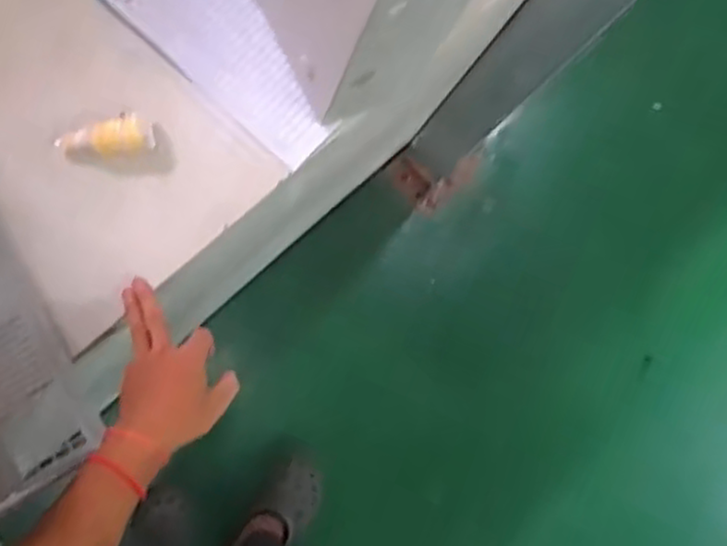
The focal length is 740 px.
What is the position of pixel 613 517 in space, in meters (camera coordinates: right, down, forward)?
(0.483, 0.486, 1.639)

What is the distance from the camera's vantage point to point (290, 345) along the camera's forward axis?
1.566 m

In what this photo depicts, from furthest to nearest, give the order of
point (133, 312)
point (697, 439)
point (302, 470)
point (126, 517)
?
point (697, 439) → point (302, 470) → point (133, 312) → point (126, 517)

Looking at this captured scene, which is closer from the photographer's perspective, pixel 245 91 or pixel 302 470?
pixel 245 91

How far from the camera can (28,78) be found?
727mm

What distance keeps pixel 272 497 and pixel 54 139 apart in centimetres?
95.9

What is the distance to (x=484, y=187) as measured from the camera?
1733 mm

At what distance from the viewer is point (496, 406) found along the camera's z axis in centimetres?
164.4

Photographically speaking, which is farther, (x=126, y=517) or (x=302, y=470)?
(x=302, y=470)

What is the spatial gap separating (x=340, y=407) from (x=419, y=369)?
0.624 ft

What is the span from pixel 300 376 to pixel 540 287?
1.803 feet

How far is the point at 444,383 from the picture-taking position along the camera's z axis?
1645 millimetres

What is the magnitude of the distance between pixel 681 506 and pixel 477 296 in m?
0.576

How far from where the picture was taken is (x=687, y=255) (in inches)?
67.19

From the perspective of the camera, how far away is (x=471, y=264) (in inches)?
65.77

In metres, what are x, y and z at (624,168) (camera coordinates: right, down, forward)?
(0.553, -0.235, 1.729)

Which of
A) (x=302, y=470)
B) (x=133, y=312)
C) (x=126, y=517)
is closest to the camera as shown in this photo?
(x=126, y=517)

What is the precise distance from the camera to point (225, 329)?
4.924 ft

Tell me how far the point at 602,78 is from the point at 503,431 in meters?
0.800

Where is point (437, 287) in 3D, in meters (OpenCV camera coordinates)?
(0.146, 0.028, 1.661)

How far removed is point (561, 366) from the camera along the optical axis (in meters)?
1.667

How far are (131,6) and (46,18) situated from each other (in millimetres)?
94
